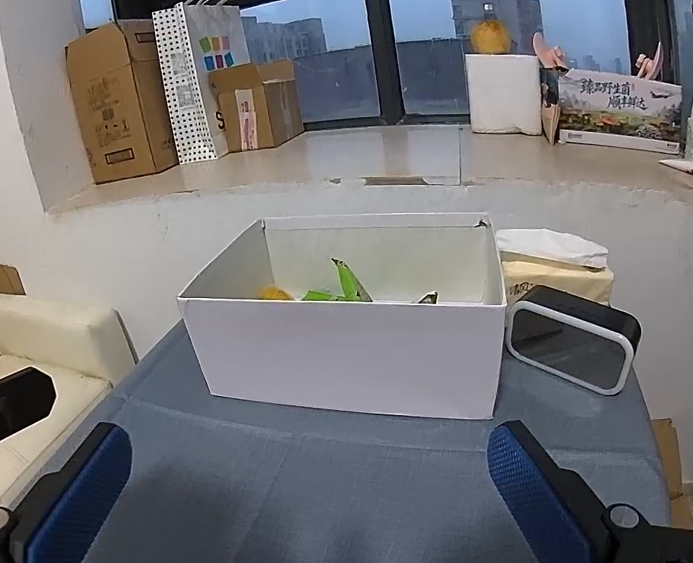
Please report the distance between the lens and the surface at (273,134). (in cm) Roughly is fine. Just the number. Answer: 96
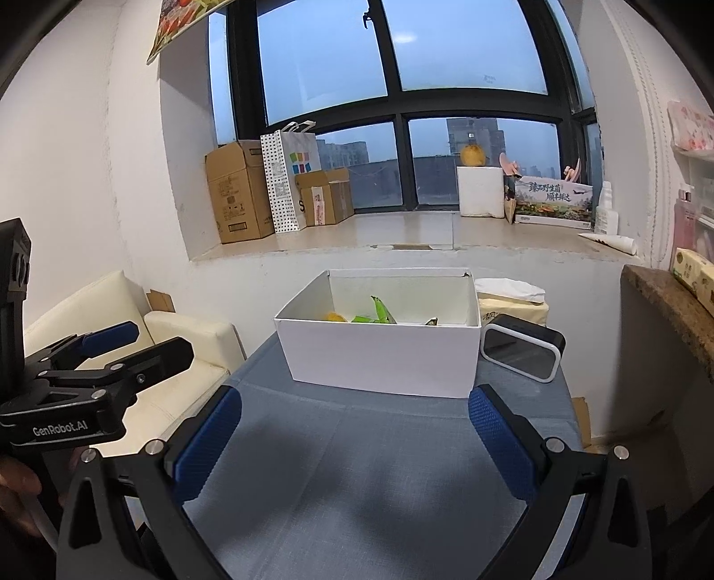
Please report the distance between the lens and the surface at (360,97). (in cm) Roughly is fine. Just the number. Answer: 93
